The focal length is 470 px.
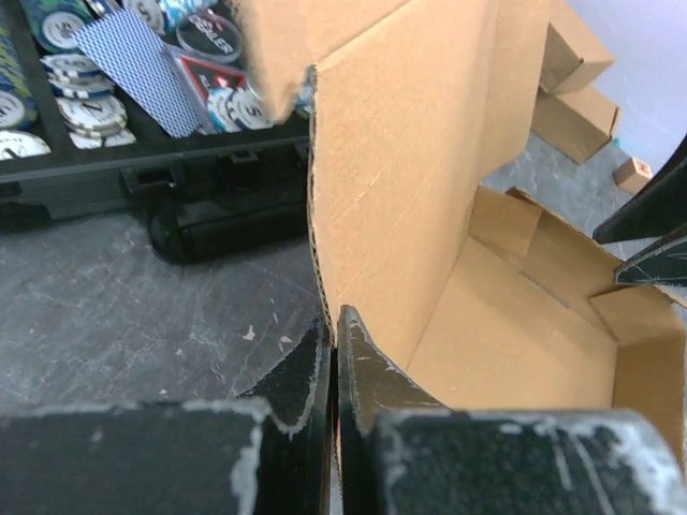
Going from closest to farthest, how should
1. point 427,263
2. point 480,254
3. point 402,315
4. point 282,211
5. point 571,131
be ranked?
1. point 402,315
2. point 427,263
3. point 282,211
4. point 480,254
5. point 571,131

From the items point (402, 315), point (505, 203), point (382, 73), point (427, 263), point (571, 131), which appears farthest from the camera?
point (571, 131)

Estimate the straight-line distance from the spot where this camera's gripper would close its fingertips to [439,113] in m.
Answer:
0.12

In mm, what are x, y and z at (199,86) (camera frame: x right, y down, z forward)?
(-103, -122, 329)

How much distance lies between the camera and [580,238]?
0.38 metres

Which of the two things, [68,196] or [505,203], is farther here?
[505,203]

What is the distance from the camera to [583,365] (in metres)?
0.40

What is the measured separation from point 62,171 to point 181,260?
0.09 m

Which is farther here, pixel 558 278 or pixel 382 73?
pixel 558 278

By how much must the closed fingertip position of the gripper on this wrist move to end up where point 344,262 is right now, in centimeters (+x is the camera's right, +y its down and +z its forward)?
(0.2, -1.7, 1.0)

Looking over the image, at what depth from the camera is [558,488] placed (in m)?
0.03

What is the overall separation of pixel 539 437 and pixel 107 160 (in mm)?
291

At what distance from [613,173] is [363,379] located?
0.65m

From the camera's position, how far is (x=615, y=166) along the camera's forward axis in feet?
2.07

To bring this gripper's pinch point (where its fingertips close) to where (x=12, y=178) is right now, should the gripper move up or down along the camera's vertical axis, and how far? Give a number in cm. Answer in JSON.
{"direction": "up", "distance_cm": 6.1}

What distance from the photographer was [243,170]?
12.53 inches

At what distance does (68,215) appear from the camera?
0.28m

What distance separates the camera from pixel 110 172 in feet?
0.89

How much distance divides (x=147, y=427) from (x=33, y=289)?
0.30m

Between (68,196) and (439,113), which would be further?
(68,196)

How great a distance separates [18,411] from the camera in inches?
9.49

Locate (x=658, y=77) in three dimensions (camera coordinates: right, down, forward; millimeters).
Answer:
(435, -248, 636)

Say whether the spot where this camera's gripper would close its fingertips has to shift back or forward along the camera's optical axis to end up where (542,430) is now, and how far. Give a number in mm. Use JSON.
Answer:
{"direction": "back", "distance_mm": 117}

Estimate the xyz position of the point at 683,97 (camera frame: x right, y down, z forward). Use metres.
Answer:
(0.465, -0.220, 0.630)

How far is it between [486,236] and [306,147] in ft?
0.60

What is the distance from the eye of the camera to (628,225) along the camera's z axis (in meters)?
0.36

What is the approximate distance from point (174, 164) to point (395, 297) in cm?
16.2
